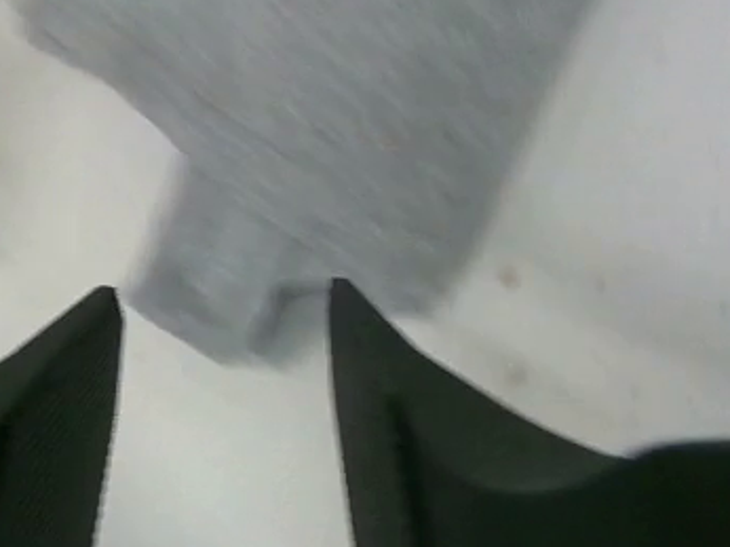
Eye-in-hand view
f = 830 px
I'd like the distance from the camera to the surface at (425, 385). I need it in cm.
~9.9 cm
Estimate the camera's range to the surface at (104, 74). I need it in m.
~0.310 m
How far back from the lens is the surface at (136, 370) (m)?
~0.305 m
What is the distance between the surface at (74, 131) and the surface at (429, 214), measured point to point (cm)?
~16.4 cm
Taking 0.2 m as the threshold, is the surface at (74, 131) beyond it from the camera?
yes
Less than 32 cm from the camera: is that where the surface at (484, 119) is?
yes
